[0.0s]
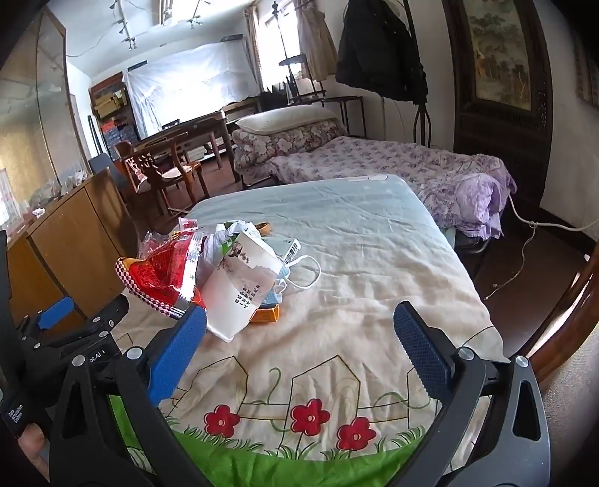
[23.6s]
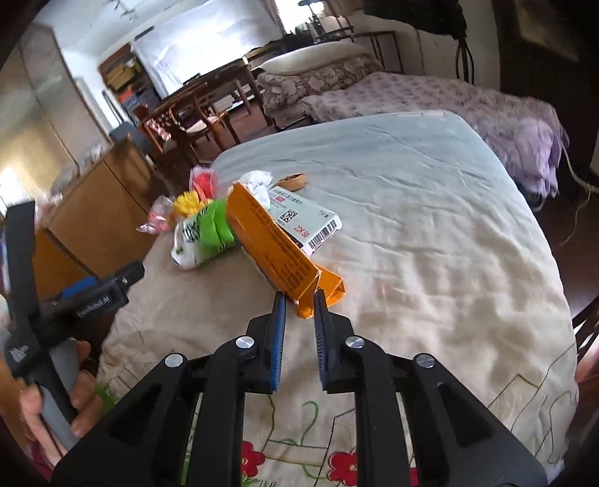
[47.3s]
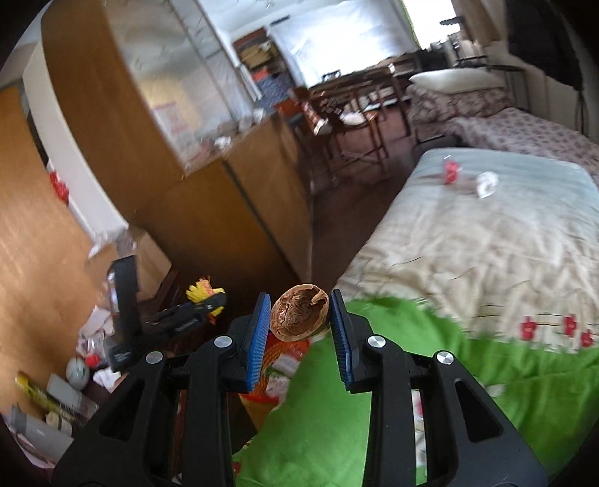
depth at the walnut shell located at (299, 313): 12.2 cm.
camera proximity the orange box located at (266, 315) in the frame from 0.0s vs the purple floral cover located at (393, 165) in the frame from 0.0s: The orange box.
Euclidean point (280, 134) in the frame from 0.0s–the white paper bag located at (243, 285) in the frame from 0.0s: 142.7 cm.
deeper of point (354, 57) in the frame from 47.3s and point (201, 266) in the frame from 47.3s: Point (354, 57) in the frame from 47.3s.
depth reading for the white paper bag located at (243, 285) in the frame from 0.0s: 17.6 cm.
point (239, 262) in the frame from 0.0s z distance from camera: 17.8 cm.
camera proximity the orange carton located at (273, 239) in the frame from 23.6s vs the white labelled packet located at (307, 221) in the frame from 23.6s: The orange carton.
